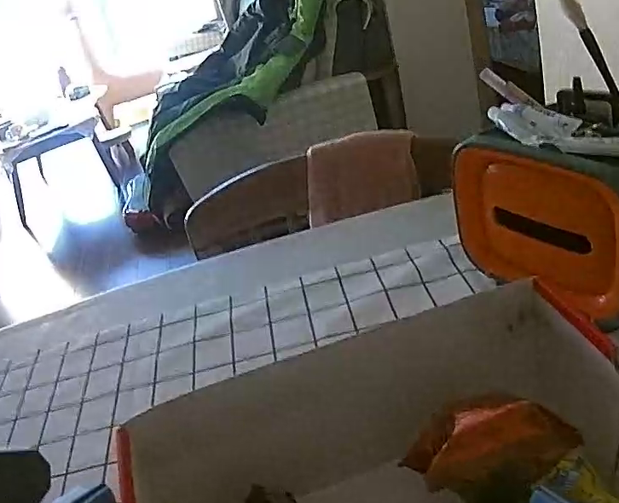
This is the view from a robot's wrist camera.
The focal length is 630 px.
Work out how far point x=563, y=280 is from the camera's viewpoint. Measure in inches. 19.4 inches
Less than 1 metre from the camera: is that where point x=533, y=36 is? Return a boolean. false
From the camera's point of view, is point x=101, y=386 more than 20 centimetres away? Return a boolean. true
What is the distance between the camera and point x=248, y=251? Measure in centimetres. 75.5 centimetres
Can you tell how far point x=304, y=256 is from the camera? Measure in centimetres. 71.2 centimetres
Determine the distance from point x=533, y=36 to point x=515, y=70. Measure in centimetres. 27.6 centimetres
